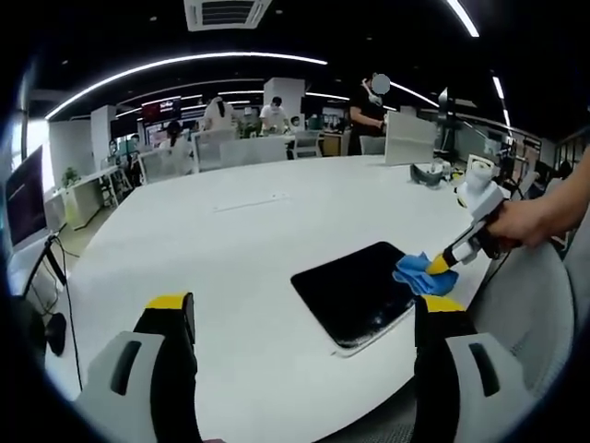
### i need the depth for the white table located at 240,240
Its depth is about 44.1 centimeters.

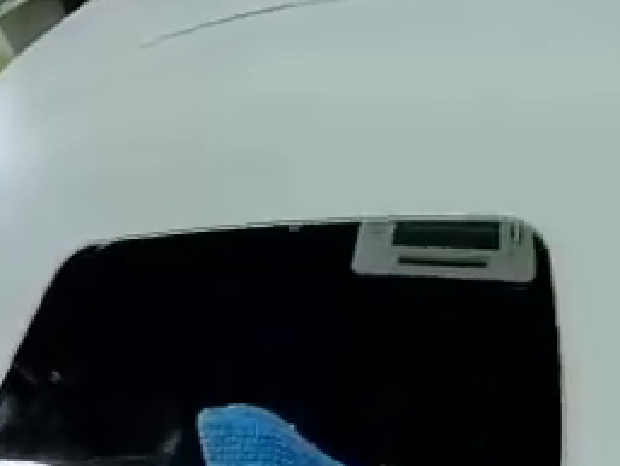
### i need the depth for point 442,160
Its depth is about 23.6 centimeters.

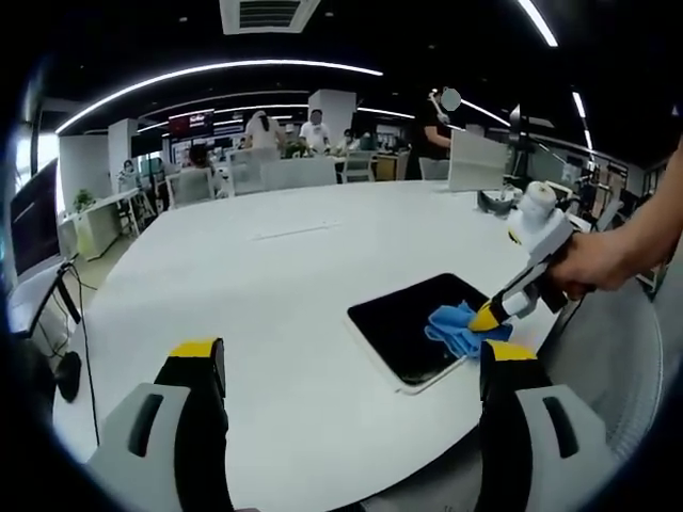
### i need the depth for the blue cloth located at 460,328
Its depth is about 26.8 centimeters.

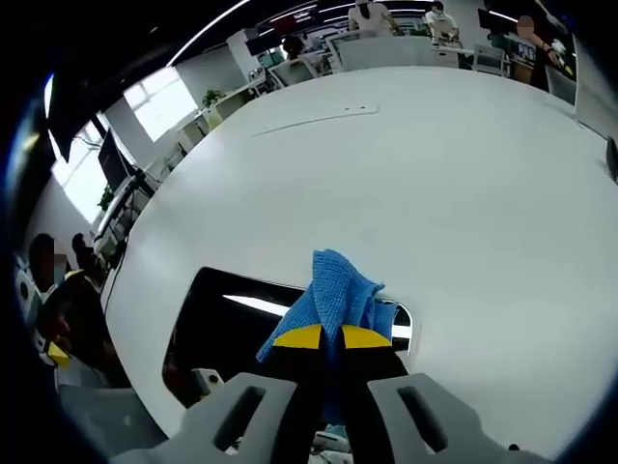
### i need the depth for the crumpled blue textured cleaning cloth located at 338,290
Its depth is about 11.1 centimeters.

